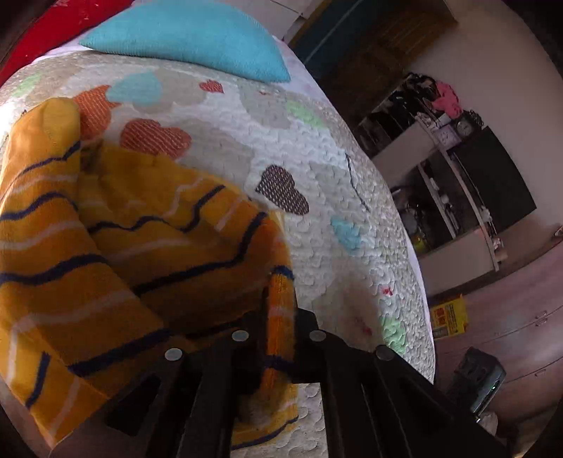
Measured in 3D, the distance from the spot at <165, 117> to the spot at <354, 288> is 33 cm.
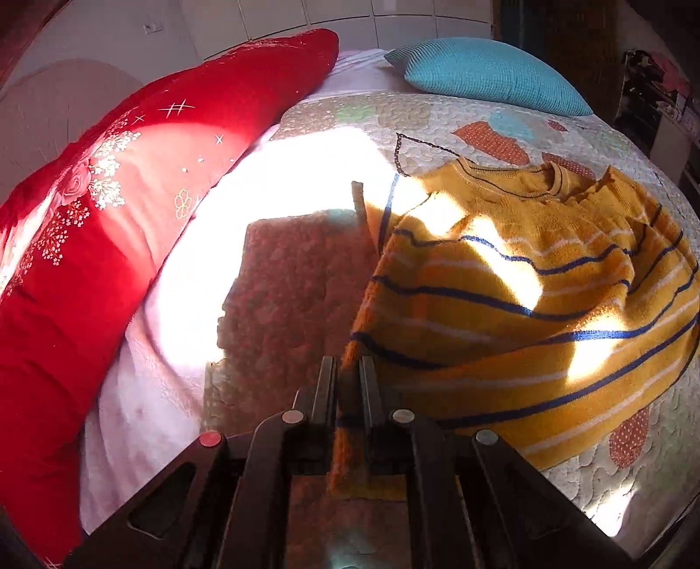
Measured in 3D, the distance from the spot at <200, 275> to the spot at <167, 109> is 21 cm.
